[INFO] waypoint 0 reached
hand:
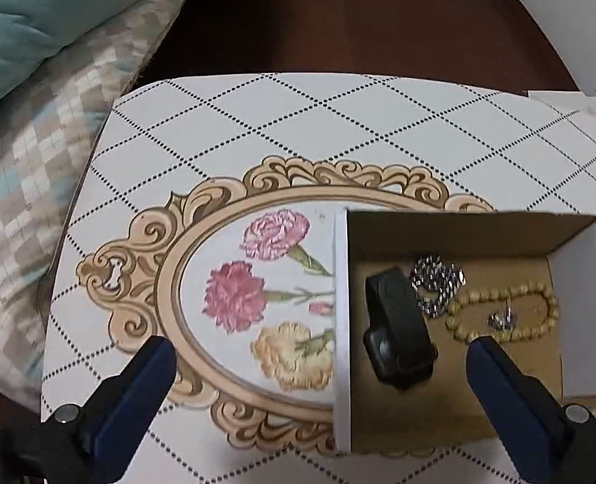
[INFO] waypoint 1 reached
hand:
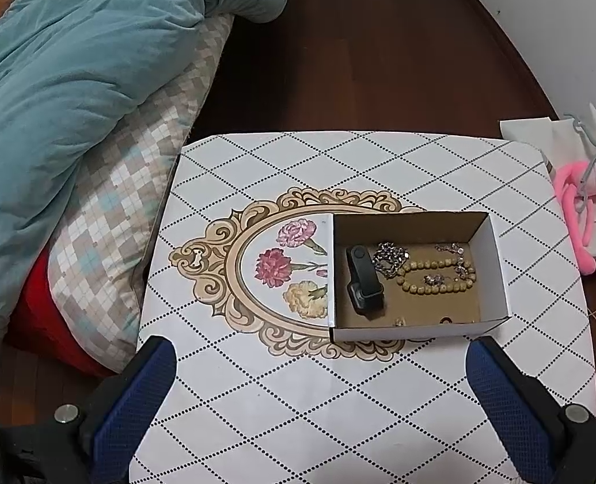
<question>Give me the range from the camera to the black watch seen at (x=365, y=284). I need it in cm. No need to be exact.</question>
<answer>35 cm</answer>
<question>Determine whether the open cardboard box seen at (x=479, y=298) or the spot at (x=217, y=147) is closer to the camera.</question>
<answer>the open cardboard box seen at (x=479, y=298)</answer>
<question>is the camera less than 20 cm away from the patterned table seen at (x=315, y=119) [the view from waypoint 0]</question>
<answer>no</answer>
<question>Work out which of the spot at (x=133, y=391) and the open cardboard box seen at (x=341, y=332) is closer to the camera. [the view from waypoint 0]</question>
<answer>the spot at (x=133, y=391)</answer>
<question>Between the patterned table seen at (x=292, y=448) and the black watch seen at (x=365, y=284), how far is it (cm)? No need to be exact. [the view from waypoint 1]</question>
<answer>19 cm</answer>
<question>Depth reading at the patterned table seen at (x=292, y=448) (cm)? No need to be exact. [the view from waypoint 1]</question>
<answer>33 cm</answer>
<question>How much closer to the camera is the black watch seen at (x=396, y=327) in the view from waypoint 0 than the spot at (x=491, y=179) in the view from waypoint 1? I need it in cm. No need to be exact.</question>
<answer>27 cm</answer>
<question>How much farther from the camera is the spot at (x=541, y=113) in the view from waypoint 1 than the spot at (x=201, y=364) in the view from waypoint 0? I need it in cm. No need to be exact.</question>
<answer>84 cm</answer>
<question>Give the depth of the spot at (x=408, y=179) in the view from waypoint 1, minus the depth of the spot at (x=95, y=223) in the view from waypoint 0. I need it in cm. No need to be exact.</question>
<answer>19 cm</answer>
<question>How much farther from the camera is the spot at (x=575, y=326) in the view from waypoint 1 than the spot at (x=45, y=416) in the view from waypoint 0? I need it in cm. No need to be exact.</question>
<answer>13 cm</answer>
